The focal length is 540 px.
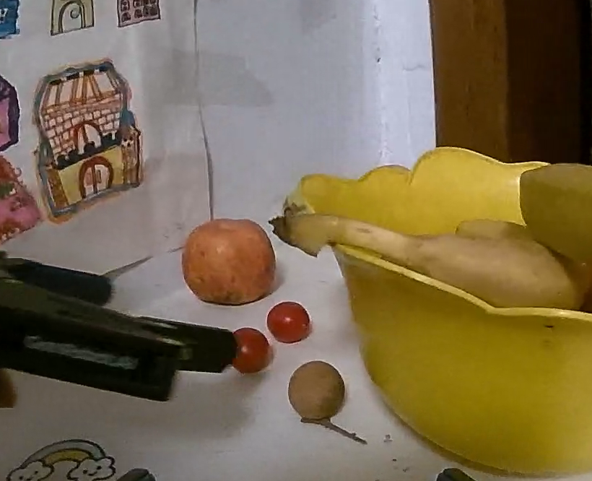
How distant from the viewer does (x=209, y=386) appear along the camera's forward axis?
288mm

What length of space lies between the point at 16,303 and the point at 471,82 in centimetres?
45.0

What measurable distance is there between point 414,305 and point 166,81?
0.971 feet

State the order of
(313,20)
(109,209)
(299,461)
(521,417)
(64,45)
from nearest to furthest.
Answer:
1. (521,417)
2. (299,461)
3. (64,45)
4. (109,209)
5. (313,20)

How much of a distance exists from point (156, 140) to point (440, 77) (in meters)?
0.280

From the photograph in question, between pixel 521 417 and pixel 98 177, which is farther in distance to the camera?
pixel 98 177

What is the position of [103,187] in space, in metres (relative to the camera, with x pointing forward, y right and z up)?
(0.365, -0.135, 0.041)

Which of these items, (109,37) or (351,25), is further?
(351,25)

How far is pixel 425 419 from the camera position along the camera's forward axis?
0.648ft

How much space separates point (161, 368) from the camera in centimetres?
16.5

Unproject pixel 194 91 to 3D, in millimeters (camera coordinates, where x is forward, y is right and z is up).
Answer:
(411, -78, 120)

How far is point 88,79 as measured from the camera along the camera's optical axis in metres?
0.347

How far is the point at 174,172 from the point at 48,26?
150 mm

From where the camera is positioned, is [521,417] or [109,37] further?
[109,37]

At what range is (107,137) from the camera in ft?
1.194

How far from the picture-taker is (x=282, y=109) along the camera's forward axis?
0.476 m

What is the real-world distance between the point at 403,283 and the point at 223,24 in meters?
0.331

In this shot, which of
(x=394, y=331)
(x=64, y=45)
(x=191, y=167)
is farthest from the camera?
(x=191, y=167)

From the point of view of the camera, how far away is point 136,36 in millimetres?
366

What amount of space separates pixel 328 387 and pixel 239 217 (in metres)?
0.243

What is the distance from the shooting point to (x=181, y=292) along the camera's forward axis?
1.356 ft

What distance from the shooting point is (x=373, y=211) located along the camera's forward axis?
0.278m

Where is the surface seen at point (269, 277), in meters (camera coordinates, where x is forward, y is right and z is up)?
(0.384, -0.019, -0.026)
